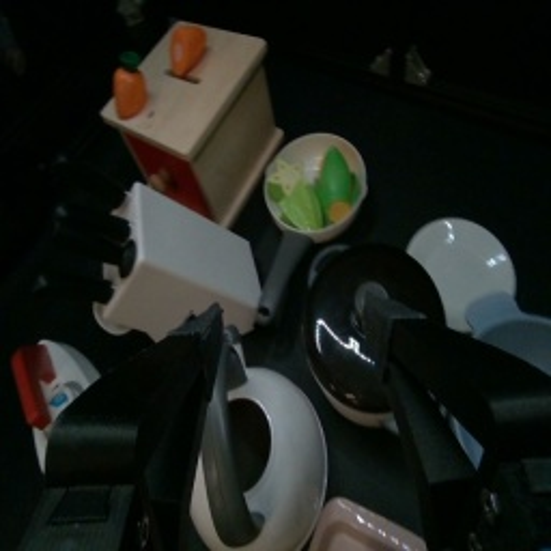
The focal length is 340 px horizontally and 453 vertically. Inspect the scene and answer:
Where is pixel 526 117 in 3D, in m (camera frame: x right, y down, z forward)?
(0.287, -0.135, 0.385)

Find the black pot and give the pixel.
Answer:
(364, 326)

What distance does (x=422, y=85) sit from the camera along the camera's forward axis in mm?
438

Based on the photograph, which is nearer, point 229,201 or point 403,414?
point 403,414

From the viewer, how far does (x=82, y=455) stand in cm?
7.0

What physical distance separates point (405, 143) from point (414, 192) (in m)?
0.06

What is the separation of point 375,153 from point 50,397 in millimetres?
419

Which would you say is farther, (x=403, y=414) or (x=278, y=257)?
(x=278, y=257)

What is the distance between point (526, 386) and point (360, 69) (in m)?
0.47

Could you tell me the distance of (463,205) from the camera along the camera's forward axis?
36.6 cm

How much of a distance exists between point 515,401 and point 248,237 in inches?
13.99

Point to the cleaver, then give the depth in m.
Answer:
(192, 265), 0.294 m

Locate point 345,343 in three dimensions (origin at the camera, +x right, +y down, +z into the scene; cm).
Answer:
(5.3, 4.0, 26.2)

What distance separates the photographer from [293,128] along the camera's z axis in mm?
479

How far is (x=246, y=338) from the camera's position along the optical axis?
0.35 meters

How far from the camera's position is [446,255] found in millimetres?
347

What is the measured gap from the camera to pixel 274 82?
21.17 inches

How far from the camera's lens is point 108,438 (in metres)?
0.07

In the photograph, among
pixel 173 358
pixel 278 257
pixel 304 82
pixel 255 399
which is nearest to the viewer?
pixel 173 358
